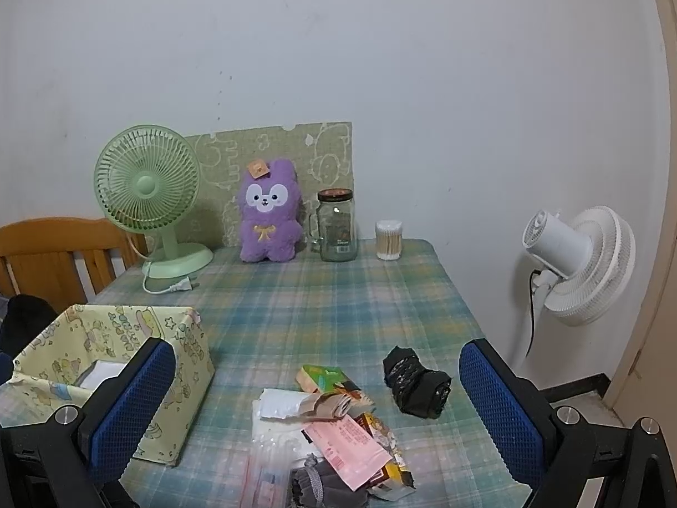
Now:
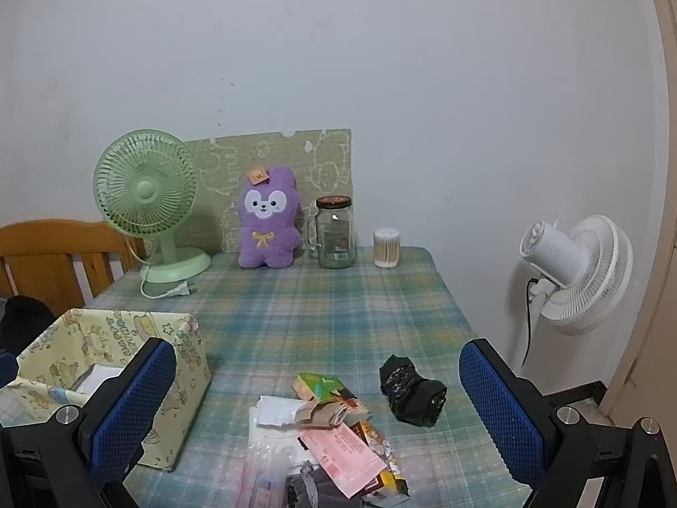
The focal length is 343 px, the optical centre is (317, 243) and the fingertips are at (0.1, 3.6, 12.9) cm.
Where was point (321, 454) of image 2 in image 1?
[325, 446]
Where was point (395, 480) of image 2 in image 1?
[400, 472]
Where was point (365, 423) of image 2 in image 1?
[369, 415]
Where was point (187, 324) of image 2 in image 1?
[189, 318]
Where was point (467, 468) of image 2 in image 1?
[473, 460]
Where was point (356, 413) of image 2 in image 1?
[360, 405]
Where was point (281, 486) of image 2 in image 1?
[285, 480]
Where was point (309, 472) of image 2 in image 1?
[313, 465]
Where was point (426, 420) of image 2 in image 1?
[431, 411]
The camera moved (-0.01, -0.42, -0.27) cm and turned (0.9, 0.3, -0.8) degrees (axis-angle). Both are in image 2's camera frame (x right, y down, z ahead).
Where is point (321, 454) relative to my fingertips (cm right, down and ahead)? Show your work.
Same point in image 1: (325, 446)
Lens distortion: too large to triangulate
Depth ≈ 24.6 cm
Right of the camera ≈ 0.3 cm
Down from the camera ≈ 17.5 cm
Offset = (right, down, depth) - fingertips = (0.3, 17.5, 24.6) - (0.1, 3.6, 12.9) = (0.2, 13.9, 11.7) cm
Between the fingers? no
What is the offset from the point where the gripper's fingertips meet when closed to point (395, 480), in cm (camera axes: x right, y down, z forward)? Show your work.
Same point in image 1: (400, 472)
Lens distortion: too large to triangulate
Depth ≈ 21.8 cm
Right of the camera ≈ 6.2 cm
Down from the camera ≈ 18.7 cm
Offset = (right, down, depth) - fingertips = (6.2, 18.7, 21.8) - (0.1, 3.6, 12.9) = (6.1, 15.1, 8.9) cm
Between the fingers? no
